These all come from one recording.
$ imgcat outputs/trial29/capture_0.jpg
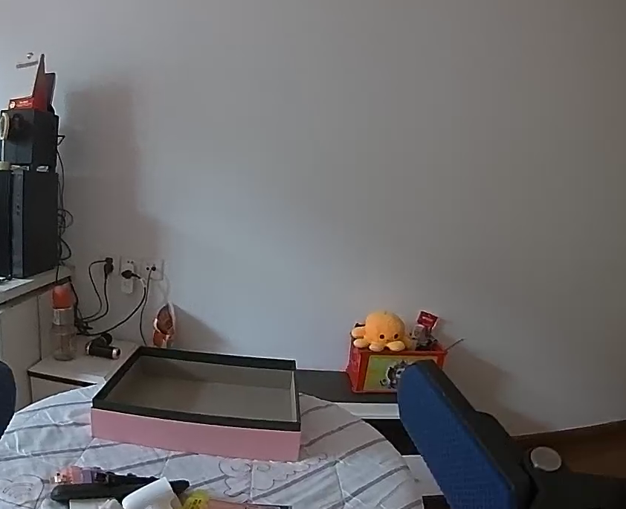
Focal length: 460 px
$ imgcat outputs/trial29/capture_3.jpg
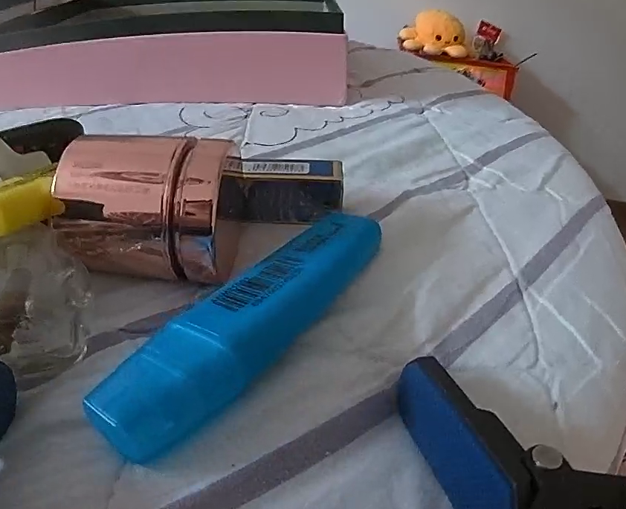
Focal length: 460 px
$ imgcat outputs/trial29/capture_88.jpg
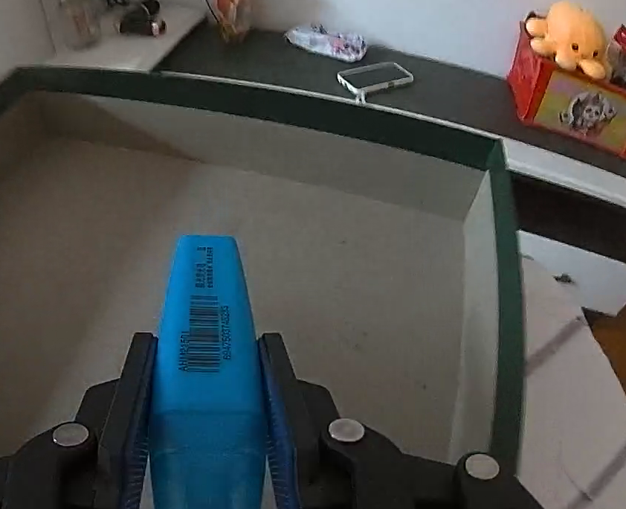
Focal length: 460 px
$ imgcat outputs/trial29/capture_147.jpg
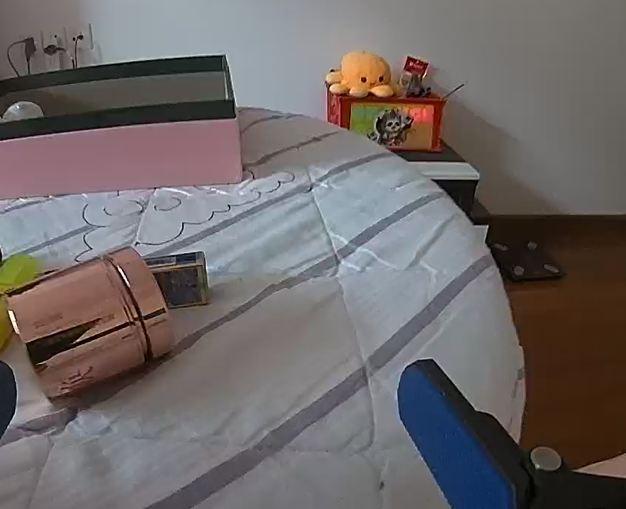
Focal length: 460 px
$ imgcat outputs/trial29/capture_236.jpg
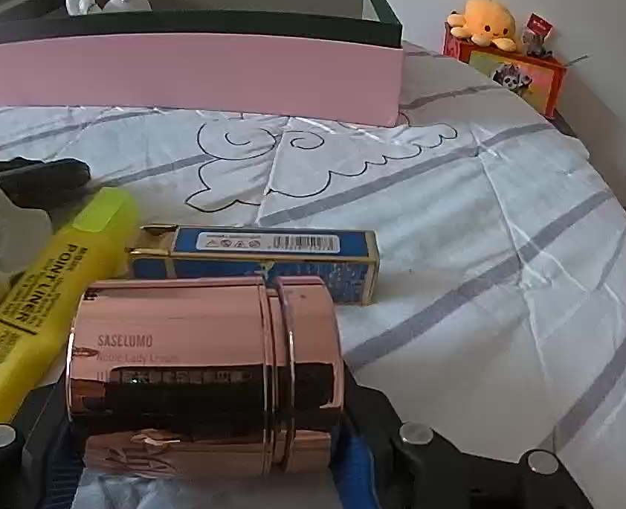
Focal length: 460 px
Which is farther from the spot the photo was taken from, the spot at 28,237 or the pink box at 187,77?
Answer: the pink box at 187,77
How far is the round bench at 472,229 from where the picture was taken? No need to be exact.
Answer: roughly 0.2 m
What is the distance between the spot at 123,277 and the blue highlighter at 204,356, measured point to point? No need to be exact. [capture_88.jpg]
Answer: roughly 0.1 m
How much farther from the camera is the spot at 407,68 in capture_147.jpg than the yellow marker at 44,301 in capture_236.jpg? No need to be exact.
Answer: 1.2 m
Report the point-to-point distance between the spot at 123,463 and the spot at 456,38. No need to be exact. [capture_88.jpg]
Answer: roughly 1.2 m
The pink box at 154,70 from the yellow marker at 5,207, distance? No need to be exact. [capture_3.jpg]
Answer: roughly 0.2 m
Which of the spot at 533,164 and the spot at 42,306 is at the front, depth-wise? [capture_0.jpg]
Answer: the spot at 42,306
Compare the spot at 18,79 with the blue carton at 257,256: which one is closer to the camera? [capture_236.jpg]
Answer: the blue carton at 257,256
